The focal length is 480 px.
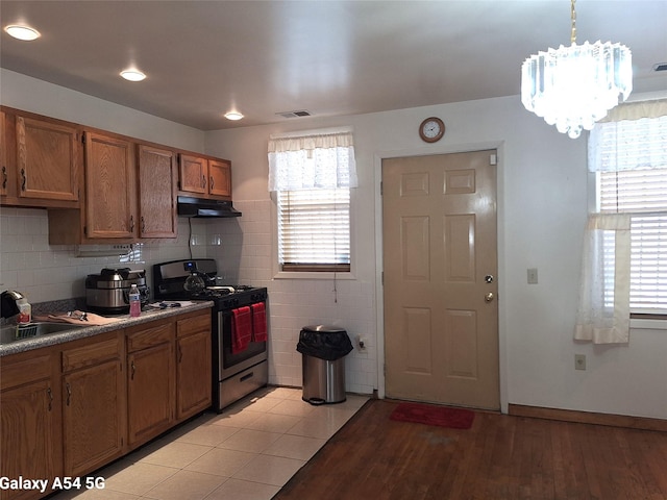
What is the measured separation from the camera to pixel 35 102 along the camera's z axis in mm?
3166

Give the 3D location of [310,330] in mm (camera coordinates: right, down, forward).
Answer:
(-205, 708, 4191)

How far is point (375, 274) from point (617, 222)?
1877 mm

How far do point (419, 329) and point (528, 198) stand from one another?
54.3 inches

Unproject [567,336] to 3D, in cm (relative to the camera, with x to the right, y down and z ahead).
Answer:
(177, 66, 362)

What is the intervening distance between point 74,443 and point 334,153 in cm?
290

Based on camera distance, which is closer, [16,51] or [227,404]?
[16,51]

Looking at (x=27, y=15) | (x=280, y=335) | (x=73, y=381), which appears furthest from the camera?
(x=280, y=335)

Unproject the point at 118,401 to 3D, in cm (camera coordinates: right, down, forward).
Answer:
(-134, 94, 298)

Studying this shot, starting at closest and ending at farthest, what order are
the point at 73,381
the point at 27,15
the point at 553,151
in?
1. the point at 27,15
2. the point at 73,381
3. the point at 553,151

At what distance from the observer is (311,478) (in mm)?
2830

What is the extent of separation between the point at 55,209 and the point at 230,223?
1.76 m

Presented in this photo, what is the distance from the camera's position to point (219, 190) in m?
4.53

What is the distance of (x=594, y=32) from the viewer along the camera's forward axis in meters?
2.60

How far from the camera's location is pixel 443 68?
10.2ft

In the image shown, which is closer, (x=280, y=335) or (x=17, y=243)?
(x=17, y=243)

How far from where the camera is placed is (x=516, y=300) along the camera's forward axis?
3.74 m

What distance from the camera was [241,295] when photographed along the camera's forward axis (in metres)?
4.16

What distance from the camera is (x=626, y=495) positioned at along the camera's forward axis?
8.58ft

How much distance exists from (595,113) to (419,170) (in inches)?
87.4

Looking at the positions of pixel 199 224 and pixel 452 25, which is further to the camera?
pixel 199 224

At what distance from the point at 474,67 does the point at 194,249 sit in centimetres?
300

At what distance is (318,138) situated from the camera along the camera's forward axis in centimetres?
432
